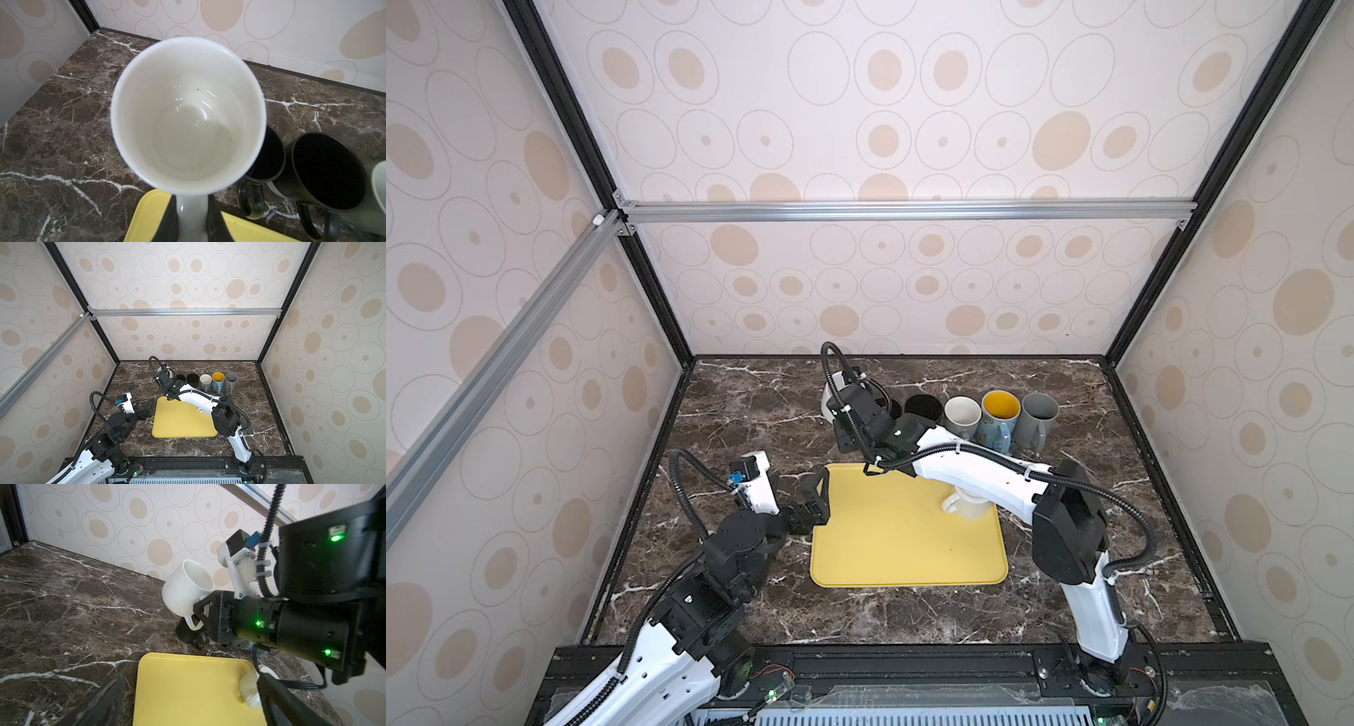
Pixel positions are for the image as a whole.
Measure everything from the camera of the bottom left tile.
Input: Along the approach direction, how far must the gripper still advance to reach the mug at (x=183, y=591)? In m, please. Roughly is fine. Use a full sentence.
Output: Depth-wise, along the approach, the mug at (x=183, y=591) lies in front of the fingers by 0.18 m.
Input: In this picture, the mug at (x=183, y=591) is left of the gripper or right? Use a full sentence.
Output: To line up with the mug at (x=183, y=591), the gripper must shift left.
